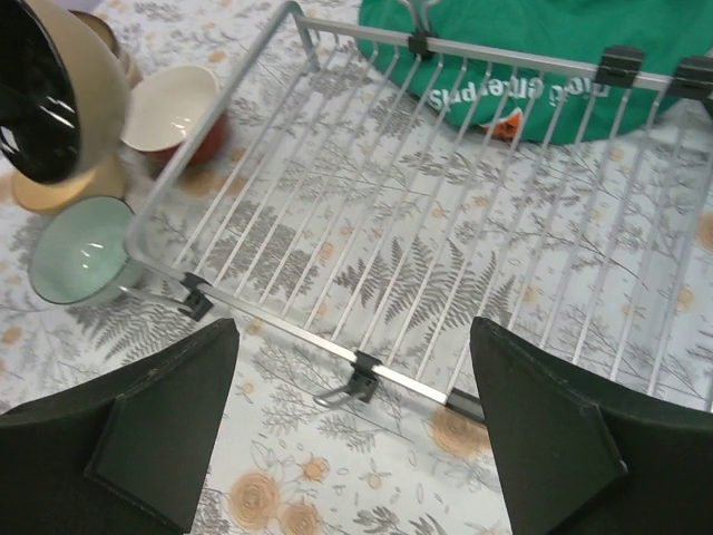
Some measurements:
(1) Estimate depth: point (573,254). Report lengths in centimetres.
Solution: 36.3 centimetres
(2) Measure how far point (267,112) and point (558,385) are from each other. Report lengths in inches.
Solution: 19.2 inches
